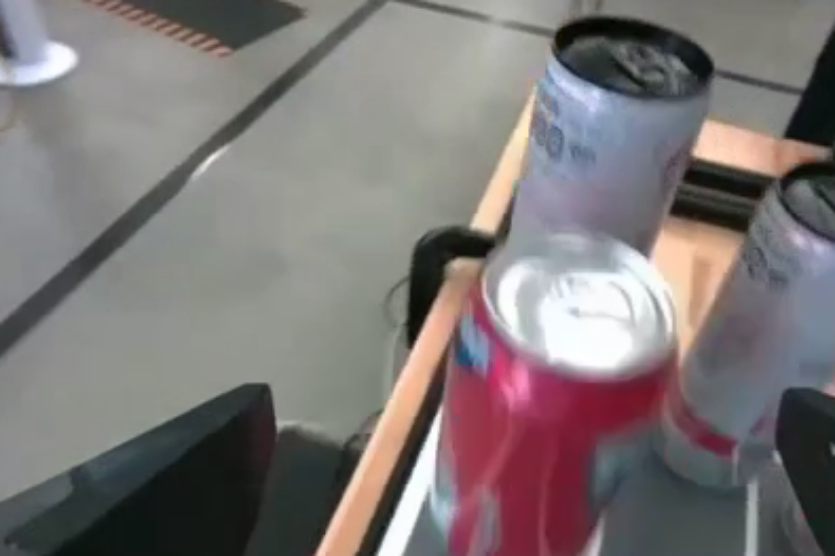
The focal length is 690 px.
- left or right to line up w/ the grey-and-red slim can at pixel column 622, row 89?
- Right.
- How far left or right of the fingertips is the red can at pixel column 561, row 364, in millimeters?
- Right: 13 millimeters.
